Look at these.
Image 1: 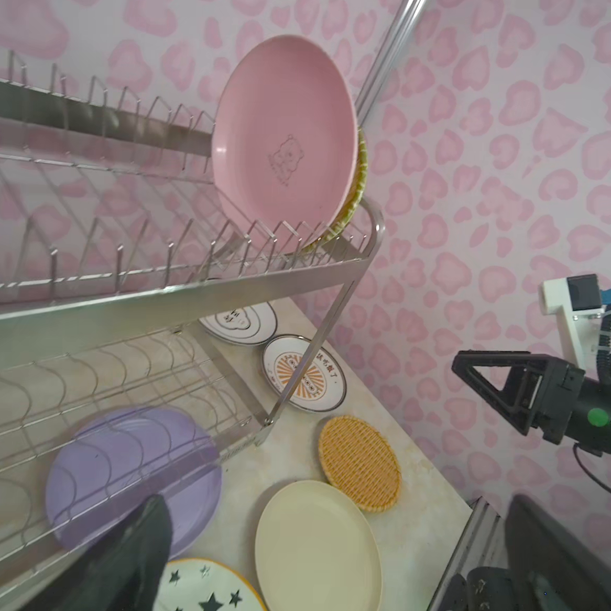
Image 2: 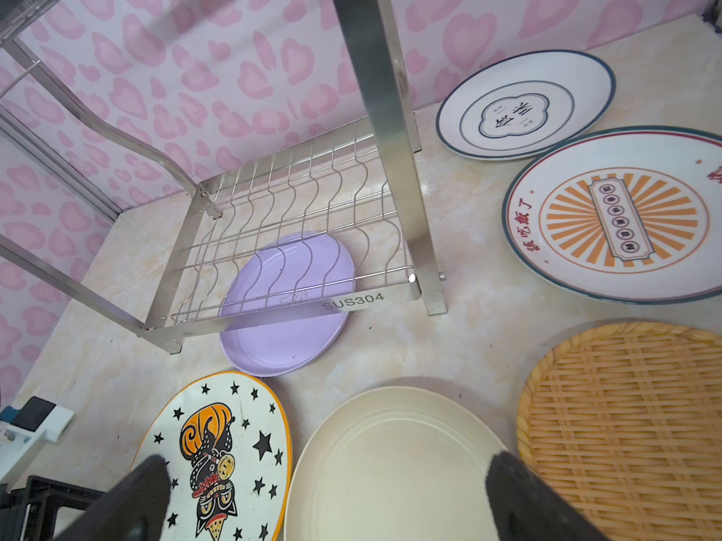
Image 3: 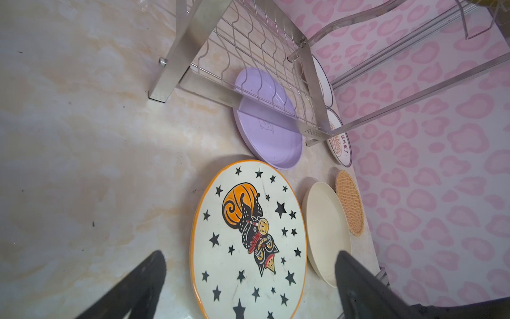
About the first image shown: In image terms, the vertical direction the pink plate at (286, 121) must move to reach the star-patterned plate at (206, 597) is down.
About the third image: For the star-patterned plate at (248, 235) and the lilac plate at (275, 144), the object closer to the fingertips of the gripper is the star-patterned plate.
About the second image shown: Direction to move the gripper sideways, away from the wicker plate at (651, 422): left.
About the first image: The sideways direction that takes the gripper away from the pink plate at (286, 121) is right.
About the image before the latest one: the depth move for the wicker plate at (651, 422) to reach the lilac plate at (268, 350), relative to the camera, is farther
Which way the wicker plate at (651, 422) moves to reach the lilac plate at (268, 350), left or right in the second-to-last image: left.
